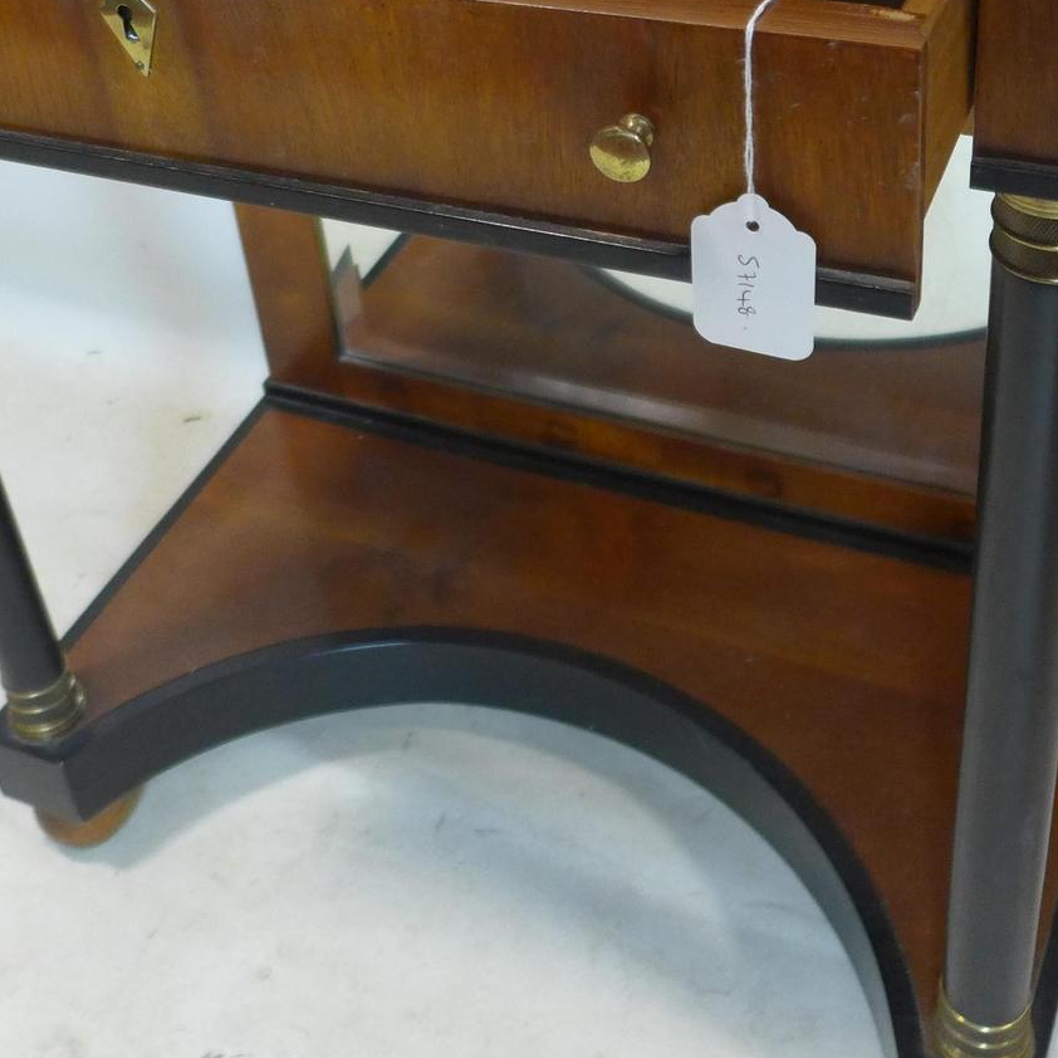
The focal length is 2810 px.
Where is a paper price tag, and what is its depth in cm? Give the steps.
Pixel: (753, 280)
Endpoints: (725, 202), (783, 357)
Apparent size = √((783 - 725)² + (357 - 202)²) = 165 px
Physical size ≈ 5.7 cm
Distance from the camera = focal length · physical size / apparent size = 2810 · 5.7 / 165 = 97.1 cm
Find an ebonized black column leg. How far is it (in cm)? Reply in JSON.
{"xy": [1024, 612], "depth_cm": 106.6}
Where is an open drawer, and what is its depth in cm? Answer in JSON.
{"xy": [348, 33], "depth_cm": 98.7}
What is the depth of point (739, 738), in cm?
140.0
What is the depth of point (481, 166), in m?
1.000
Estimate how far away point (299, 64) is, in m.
1.006
